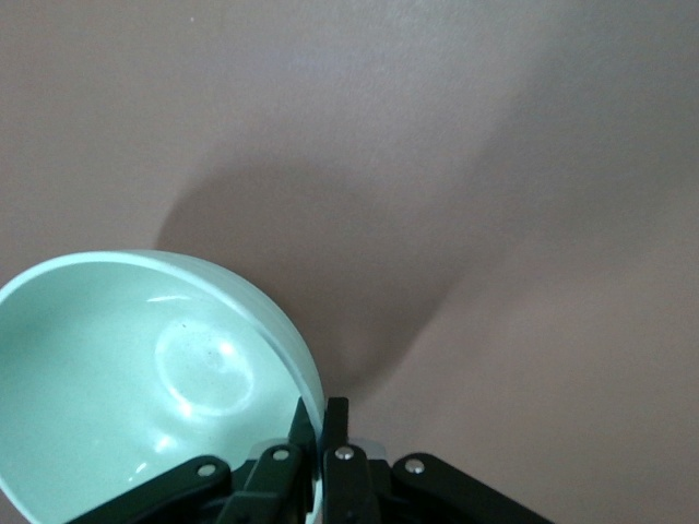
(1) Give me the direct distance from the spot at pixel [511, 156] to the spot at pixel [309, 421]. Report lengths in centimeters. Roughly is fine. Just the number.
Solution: 14
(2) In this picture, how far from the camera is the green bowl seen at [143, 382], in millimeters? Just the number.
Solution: 186
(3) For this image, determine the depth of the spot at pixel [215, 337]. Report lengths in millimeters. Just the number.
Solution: 185
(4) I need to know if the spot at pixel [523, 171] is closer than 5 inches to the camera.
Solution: No
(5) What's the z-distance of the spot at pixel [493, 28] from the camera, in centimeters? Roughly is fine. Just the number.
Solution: 17
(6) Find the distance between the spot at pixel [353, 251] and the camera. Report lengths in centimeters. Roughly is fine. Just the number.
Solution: 20
